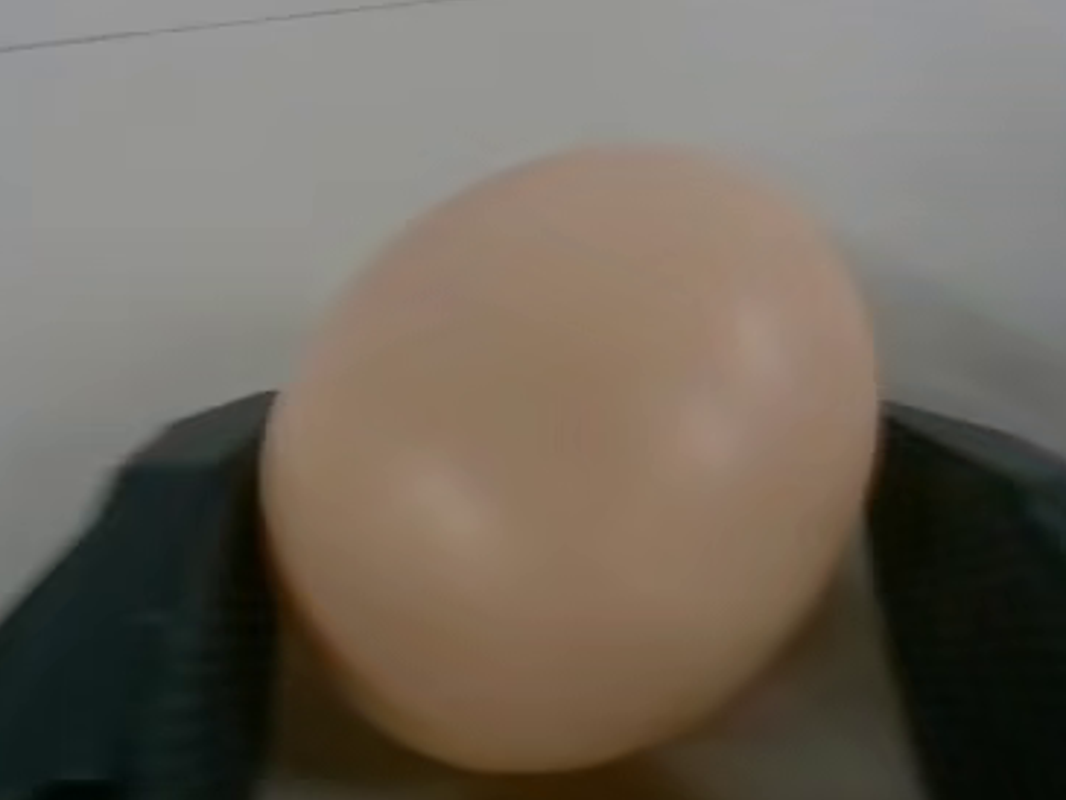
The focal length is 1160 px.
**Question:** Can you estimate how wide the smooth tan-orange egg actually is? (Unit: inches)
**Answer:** 1.8 inches

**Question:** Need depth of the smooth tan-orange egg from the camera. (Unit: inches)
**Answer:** 2.9 inches

